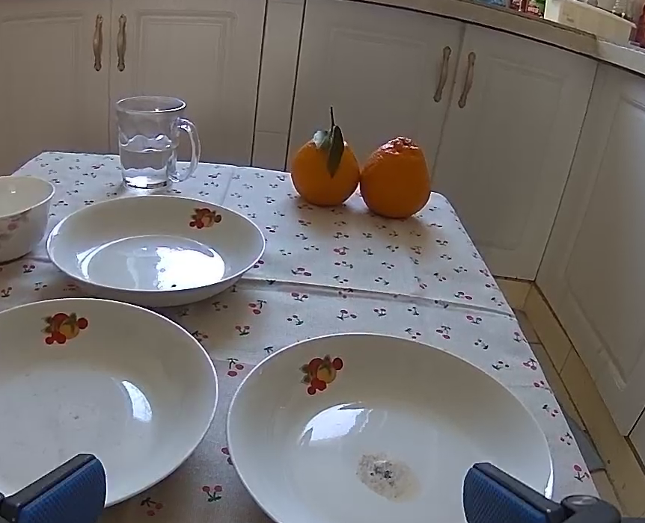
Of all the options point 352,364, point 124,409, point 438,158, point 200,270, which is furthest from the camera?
point 438,158

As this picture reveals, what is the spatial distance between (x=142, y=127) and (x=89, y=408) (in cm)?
37.0

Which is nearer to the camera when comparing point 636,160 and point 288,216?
point 288,216

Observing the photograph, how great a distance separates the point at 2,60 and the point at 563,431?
4.810 feet

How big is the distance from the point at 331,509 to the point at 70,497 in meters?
0.194

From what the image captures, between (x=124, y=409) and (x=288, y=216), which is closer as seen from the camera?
(x=124, y=409)

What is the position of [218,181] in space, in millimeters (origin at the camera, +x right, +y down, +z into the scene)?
(-123, -97, 659)

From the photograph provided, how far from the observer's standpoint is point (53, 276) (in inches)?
16.95

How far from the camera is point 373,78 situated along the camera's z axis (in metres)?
1.301

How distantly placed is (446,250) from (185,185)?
307 mm

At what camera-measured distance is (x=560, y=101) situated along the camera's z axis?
131.7 cm

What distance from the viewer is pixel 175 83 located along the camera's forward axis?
1.285 meters

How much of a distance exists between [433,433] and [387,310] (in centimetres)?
14.9

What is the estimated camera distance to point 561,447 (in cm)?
33.8

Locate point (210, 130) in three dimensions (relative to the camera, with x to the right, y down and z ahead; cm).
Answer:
(-27.3, -33.2, 134.7)

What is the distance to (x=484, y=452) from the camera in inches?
12.14

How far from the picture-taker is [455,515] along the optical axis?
0.268 metres

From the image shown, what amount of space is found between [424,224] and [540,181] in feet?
3.051

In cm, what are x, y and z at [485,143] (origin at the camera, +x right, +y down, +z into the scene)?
(41.8, -31.0, 137.7)

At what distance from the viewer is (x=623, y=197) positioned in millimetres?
1142

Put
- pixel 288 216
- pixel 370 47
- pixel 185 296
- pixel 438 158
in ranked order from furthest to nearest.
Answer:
pixel 438 158
pixel 370 47
pixel 288 216
pixel 185 296

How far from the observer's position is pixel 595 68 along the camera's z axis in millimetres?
1270

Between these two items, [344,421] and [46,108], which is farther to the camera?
[46,108]
